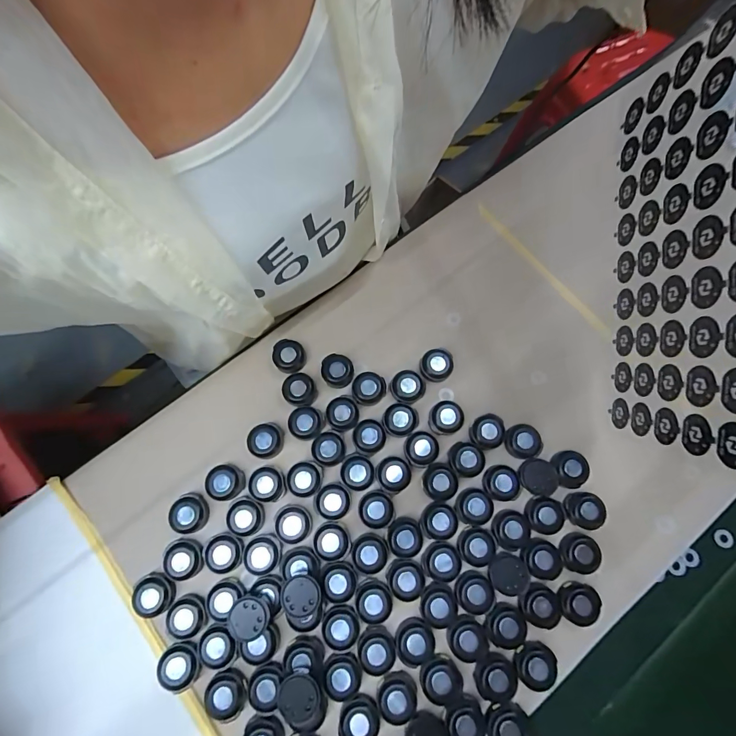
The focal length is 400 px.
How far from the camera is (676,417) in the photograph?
0.25 m

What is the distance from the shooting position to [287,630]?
0.31 metres

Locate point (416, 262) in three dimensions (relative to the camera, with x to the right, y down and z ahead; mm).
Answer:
(48, -105, 396)

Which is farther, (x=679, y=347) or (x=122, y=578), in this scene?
(x=122, y=578)

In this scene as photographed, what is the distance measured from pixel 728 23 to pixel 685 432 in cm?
23.6

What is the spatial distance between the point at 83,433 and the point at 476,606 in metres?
1.09

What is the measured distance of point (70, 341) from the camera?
107.3 cm

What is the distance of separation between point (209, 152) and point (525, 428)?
30.4 cm

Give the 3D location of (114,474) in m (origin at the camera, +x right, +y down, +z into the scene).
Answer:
(-0.217, 0.092, 0.341)

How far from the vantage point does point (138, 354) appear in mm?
1120

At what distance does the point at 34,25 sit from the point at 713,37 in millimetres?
340

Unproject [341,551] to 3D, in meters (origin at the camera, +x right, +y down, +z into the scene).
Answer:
(-0.021, 0.146, 0.316)

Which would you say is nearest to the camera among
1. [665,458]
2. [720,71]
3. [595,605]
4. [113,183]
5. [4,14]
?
[4,14]

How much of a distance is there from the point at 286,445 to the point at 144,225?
21.1 centimetres

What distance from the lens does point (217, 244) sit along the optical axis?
0.22 m

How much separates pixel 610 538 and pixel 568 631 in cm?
8.1

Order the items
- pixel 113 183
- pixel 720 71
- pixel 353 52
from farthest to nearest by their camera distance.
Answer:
pixel 720 71, pixel 353 52, pixel 113 183

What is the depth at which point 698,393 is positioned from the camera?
237 mm

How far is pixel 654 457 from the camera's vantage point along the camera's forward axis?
34.5cm

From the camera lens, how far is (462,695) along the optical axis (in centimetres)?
29.4

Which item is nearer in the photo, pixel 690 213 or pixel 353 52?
pixel 353 52

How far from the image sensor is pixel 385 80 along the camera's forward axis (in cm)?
21.9

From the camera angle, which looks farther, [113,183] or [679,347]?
[679,347]
